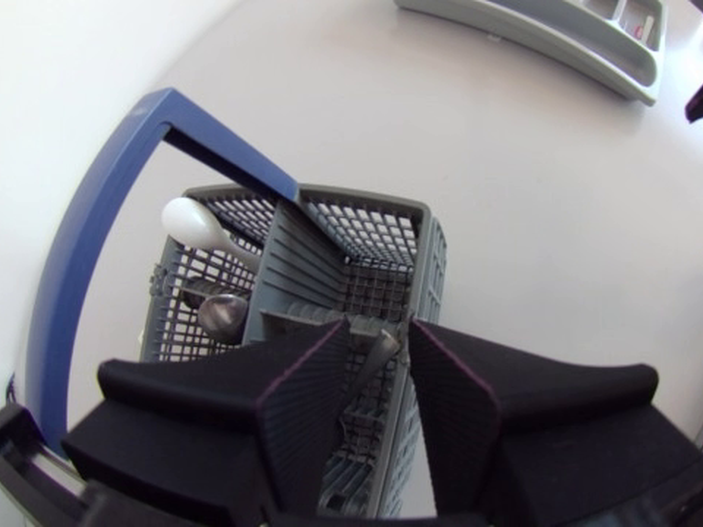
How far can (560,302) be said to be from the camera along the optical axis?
0.21 meters

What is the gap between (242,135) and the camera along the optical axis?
34.7 cm

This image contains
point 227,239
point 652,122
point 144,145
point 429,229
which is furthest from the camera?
point 652,122

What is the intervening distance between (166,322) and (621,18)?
21.67 inches

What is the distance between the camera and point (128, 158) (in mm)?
68

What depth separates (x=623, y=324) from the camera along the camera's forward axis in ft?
0.63

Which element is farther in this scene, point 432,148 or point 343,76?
point 343,76

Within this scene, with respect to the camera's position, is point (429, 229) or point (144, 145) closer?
point (144, 145)

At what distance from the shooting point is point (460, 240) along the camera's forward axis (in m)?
0.25

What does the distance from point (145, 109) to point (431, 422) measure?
0.12m

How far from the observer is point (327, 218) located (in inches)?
7.37

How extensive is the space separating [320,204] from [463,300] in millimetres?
132

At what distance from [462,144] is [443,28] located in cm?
17.8

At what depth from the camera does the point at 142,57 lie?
42.1 cm

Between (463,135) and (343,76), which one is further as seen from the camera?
(343,76)

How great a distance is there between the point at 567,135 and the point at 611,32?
16.5 cm

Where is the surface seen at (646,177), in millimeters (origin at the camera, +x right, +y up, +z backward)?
(268, 73, -206)

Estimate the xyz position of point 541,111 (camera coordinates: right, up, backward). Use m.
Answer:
(0.177, 0.141, -0.252)

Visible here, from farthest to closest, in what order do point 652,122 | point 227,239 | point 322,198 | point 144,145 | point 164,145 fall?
point 164,145, point 652,122, point 227,239, point 322,198, point 144,145

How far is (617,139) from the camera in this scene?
0.729ft

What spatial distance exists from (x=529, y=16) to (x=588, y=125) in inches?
6.92

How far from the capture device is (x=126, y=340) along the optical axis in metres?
0.33

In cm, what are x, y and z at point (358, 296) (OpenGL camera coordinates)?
(0.5, -2.4, -24.0)
